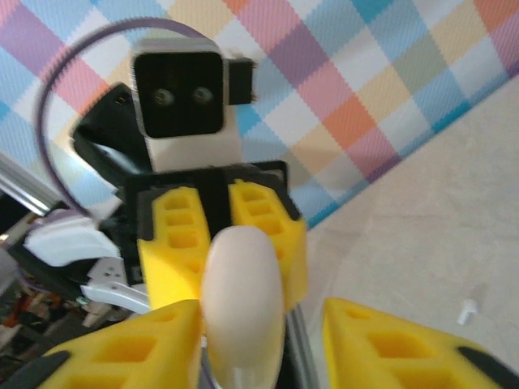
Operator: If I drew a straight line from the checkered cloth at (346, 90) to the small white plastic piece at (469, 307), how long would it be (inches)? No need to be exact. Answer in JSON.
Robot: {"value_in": 18}
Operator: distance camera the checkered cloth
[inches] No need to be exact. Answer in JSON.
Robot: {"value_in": 25}
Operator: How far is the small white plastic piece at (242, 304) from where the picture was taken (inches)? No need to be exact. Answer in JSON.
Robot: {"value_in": 3}
